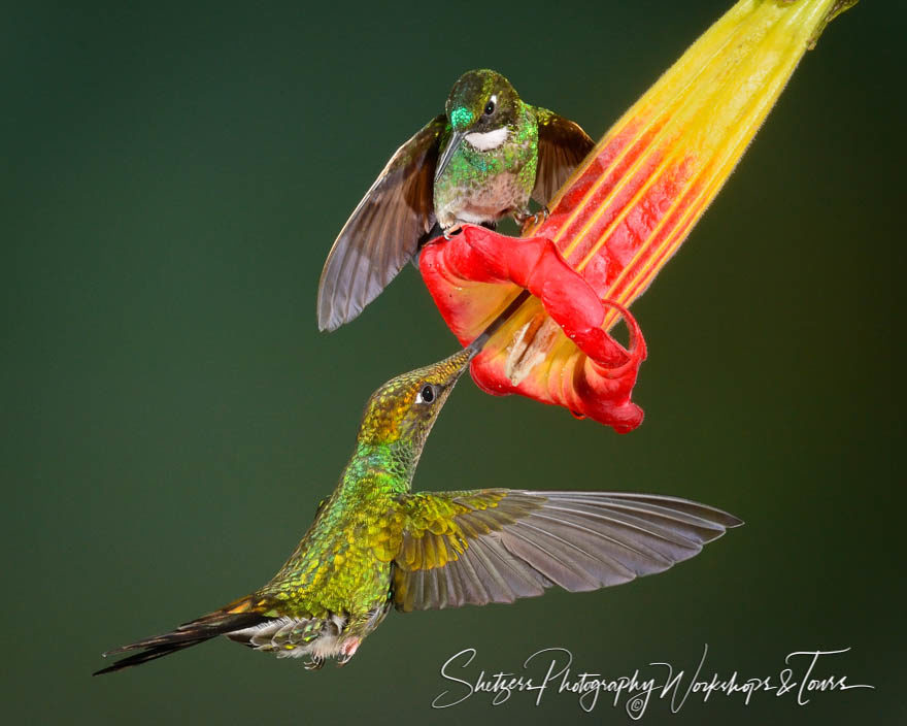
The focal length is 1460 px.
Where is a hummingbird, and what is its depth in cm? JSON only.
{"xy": [435, 545], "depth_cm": 31.7}
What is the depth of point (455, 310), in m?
0.291
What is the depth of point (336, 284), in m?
0.323
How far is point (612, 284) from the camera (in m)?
0.283
